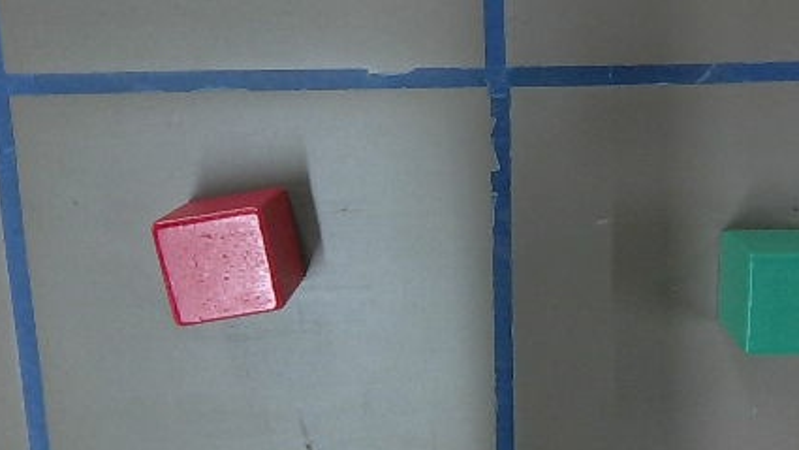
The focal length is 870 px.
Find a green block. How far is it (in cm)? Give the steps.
Position in the image: (786, 279)
Edge pixels: (785, 230), (785, 353)
Size in pixels = 353 - 230 = 123 px
True size ≈ 6.2 cm
Depth = focal length * true size / size in pixels = 870 * 6.2 / 123 = 43.9 cm
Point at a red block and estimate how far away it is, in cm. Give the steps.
Position in the image: (230, 258)
Edge pixels: (162, 267), (300, 244)
Size in pixels = sqrt((300 - 162)^2 + (267 - 244)^2) = 140 px
True size ≈ 6.5 cm
Depth = focal length * true size / size in pixels = 870 * 6.5 / 140 = 40.4 cm
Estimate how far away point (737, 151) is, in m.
0.44
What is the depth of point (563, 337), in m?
0.46
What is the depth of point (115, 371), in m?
0.45
